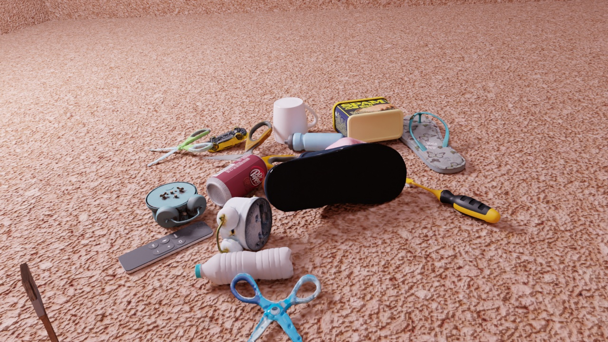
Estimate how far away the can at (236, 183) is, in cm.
80.9
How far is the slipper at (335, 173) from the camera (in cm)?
76.3
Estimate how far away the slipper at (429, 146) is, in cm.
94.4
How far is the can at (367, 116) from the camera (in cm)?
98.3
